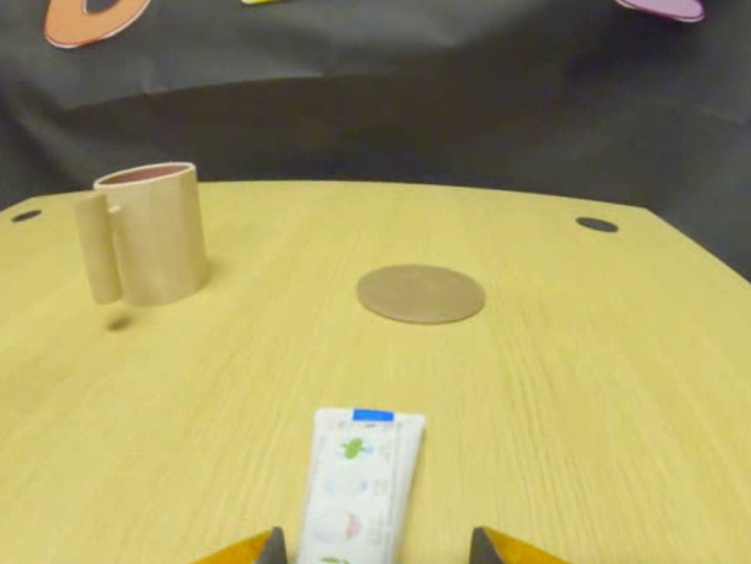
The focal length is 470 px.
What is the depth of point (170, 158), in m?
0.711
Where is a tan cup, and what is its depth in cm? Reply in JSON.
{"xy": [139, 213], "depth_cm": 26.7}
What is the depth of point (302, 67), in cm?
60.2
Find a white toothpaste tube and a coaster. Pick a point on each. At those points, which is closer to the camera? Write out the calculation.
White toothpaste tube: pixel (364, 450), depth ≈ 18.0 cm
Coaster: pixel (416, 293), depth ≈ 32.9 cm
Compare the depths: 18.0 < 32.9
Closer: white toothpaste tube
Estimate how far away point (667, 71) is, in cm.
47.2
